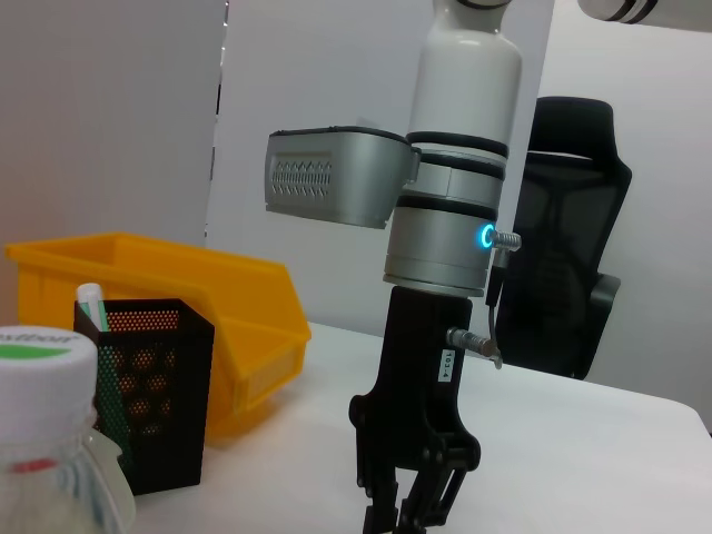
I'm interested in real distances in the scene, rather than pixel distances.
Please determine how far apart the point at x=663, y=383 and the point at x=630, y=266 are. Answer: 18.2 inches
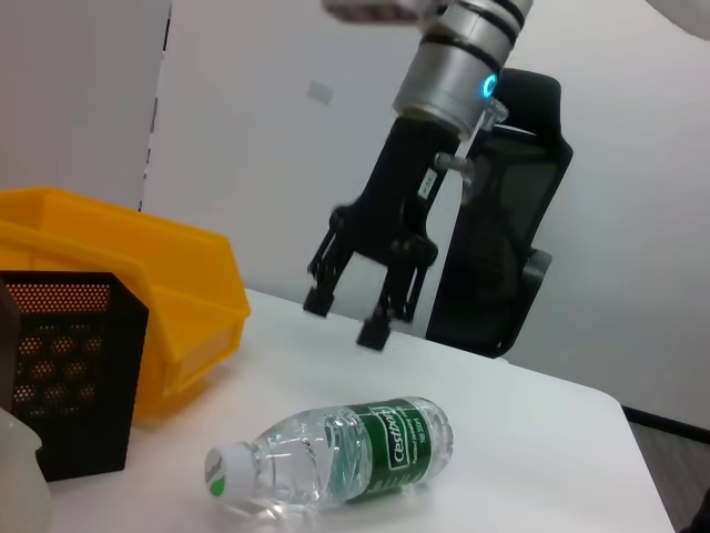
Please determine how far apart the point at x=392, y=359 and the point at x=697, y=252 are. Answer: 84.7 inches
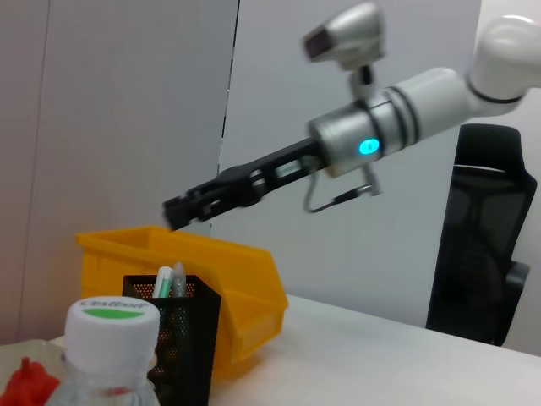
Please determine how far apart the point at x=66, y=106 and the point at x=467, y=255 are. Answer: 75.9 inches
